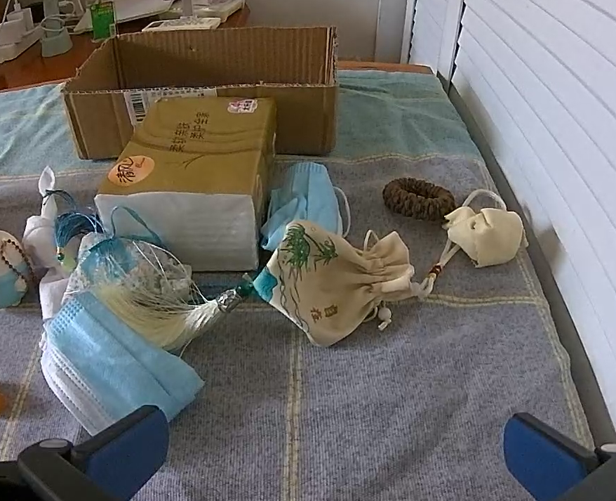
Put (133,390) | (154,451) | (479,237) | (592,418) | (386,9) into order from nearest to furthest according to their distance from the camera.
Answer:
(154,451) → (133,390) → (592,418) → (479,237) → (386,9)

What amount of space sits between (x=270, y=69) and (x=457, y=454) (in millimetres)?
400

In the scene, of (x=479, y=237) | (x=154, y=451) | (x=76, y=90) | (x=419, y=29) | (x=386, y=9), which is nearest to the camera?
(x=154, y=451)

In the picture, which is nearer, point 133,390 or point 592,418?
point 133,390

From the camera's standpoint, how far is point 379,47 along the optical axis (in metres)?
1.070

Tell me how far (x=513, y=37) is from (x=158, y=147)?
29.6cm

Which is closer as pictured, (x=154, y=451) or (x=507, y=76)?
(x=154, y=451)

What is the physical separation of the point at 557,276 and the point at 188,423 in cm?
25.1

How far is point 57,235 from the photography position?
0.959ft

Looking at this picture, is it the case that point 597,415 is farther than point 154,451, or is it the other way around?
point 597,415

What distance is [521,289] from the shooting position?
308 millimetres

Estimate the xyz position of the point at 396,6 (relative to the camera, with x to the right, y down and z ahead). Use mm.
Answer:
(177, -511, 996)

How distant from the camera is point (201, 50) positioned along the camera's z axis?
48.6 centimetres

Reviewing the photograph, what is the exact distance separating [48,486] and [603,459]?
0.099 m

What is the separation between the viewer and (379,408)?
9.60 inches

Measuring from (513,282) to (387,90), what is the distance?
0.921 feet

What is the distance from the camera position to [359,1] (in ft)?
3.329

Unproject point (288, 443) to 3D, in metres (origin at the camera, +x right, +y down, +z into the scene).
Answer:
(-0.010, 0.090, 0.234)

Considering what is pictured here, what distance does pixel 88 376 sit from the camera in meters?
0.225

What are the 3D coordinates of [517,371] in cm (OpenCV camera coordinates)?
(11.2, 6.3, 25.8)

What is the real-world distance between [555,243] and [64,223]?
320 mm

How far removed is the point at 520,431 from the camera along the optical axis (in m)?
0.118

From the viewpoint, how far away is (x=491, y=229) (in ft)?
0.990
